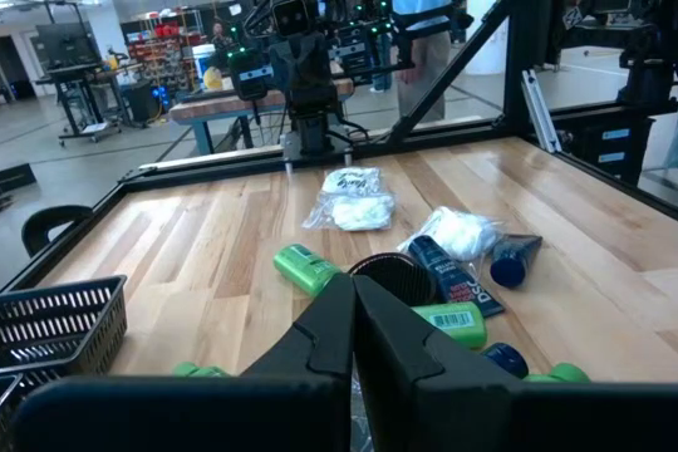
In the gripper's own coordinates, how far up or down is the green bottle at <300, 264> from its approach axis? 115 mm down
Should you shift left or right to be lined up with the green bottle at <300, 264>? left
